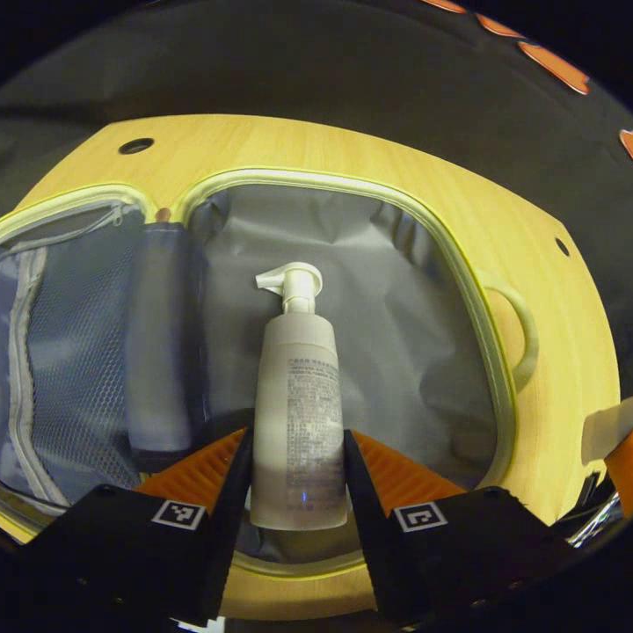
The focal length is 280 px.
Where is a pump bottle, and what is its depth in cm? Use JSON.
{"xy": [298, 412], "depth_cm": 12.7}
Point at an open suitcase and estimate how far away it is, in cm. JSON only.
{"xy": [353, 265], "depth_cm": 24.6}
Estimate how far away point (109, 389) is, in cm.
13.0
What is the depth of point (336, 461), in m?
0.12
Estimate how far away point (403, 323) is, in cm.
22.3
